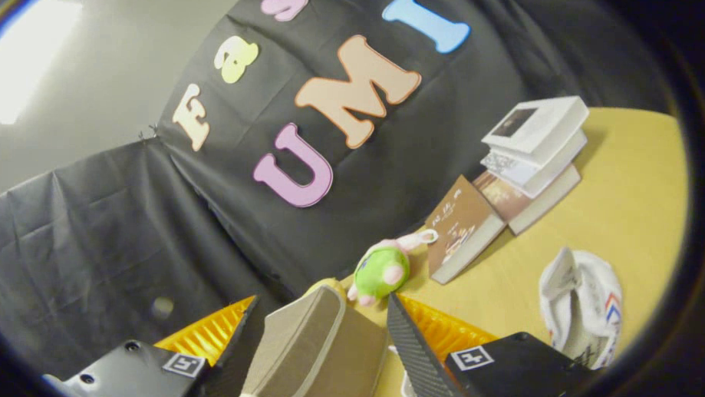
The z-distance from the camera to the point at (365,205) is 972 millimetres.
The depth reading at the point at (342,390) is 231 millimetres.
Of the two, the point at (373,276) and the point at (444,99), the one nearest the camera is the point at (373,276).
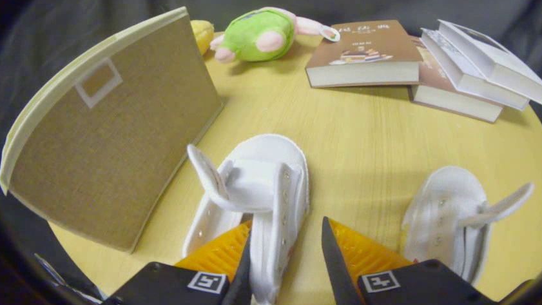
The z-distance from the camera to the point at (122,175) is 168 millimetres.
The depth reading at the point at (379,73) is 248 millimetres.
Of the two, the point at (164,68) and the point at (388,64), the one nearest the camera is the point at (164,68).
